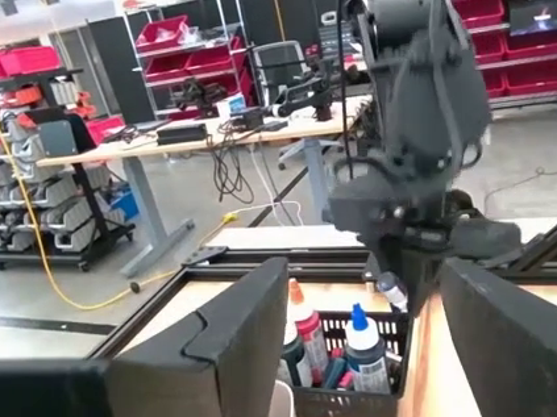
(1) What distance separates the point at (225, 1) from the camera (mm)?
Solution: 4486
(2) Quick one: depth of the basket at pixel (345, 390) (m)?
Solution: 0.399
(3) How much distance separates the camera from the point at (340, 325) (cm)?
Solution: 46.2
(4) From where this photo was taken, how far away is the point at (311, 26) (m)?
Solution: 4.237
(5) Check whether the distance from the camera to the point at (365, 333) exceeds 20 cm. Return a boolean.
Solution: true
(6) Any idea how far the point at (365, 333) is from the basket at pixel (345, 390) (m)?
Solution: 0.078
